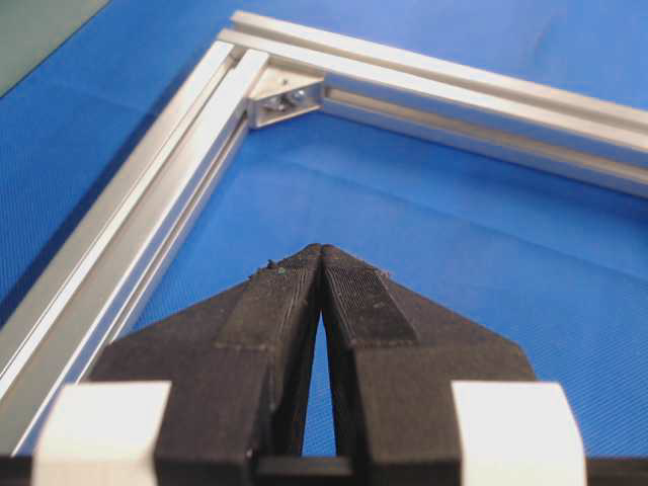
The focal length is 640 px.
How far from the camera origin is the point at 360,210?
28.8 cm

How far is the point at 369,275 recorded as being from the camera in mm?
117

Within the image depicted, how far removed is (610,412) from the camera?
236 millimetres

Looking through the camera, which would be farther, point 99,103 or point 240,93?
point 99,103

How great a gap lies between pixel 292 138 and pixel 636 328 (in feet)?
0.569

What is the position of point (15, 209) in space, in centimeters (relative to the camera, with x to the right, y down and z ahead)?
(-12.8, -1.3, 27.6)

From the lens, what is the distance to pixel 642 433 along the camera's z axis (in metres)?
0.232

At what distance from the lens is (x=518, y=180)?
12.07 inches

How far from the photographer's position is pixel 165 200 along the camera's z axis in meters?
0.249

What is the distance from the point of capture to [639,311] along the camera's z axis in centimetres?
26.5

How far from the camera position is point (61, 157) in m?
0.296

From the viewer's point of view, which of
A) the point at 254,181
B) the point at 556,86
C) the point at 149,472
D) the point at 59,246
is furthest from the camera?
the point at 556,86

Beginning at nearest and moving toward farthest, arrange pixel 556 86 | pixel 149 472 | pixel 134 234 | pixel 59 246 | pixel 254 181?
pixel 149 472, pixel 134 234, pixel 59 246, pixel 254 181, pixel 556 86

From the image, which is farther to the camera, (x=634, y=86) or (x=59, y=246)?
(x=634, y=86)

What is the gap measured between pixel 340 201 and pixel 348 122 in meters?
0.054

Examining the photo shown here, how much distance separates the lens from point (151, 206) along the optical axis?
0.248m

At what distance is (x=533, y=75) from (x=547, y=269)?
13.7 cm

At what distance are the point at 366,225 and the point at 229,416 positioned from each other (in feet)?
0.724

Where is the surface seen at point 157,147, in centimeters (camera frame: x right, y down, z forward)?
(-6.4, -3.8, 26.7)

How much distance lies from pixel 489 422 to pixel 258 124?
25.6 centimetres

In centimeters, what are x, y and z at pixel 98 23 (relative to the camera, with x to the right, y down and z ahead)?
(-12.1, -12.2, 36.2)

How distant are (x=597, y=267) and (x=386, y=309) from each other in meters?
0.215

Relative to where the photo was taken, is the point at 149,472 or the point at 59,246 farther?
the point at 59,246
